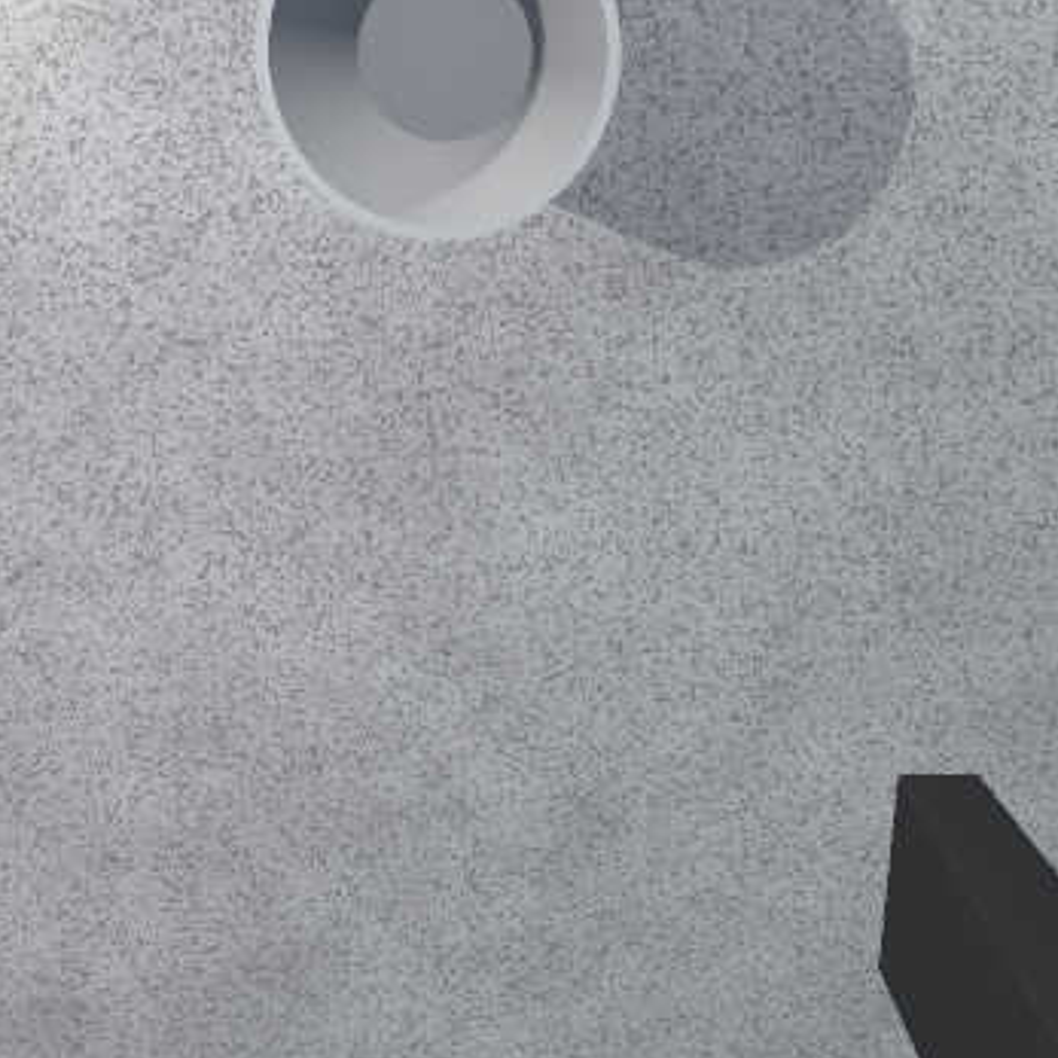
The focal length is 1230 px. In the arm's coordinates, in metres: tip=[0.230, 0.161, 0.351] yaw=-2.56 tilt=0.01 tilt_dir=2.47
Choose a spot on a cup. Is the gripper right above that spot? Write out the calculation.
Cup: pixel (437, 47)
Where the gripper would land: (438, 238)
Error right in the image ≈ 0.000 m
Error up in the image ≈ 0.057 m
Image right, in the arm's axes = (cos(yaw), sin(yaw)) = (cos(-2.56), sin(-2.56)) = (-0.836, -0.549)
Image up, in the arm's axes = (-sin(yaw), cos(yaw)) = (0.549, -0.836)
Move = error right × image right + error up × image up = 0.000 × (-0.836, -0.549) + 0.057 × (0.549, -0.836) = (0.031, -0.048) m
Goal = tip + move = (0.230, 0.161) + (0.031, -0.048) = (0.261, 0.113) m
Distance to move = √(0.031² + (-0.048)²) = 0.057 m
Lined up (within 0.02 m)? 0.057 ≥ 0.02, so no
